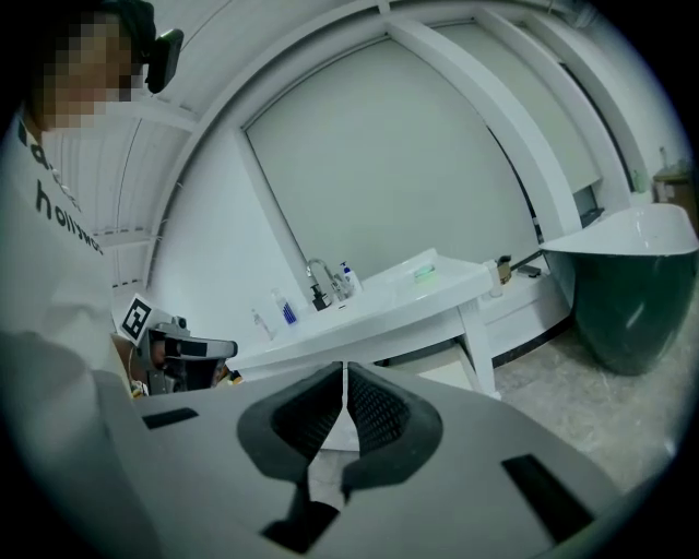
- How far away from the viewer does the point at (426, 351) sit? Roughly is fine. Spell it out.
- Forty-five centimetres.
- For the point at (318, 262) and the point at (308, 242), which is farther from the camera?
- The point at (308, 242).
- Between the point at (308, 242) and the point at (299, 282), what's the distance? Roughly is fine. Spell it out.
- Twenty-nine centimetres.
